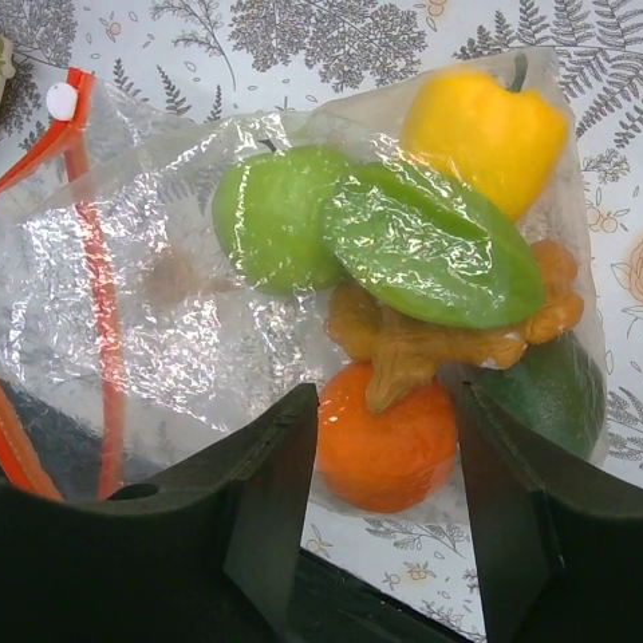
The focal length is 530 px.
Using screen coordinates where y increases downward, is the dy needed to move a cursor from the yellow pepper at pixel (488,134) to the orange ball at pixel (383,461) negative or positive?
positive

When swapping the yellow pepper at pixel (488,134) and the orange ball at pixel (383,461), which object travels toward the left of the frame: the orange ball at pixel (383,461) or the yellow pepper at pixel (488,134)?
the yellow pepper

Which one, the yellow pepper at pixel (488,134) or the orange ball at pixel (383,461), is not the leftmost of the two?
the yellow pepper

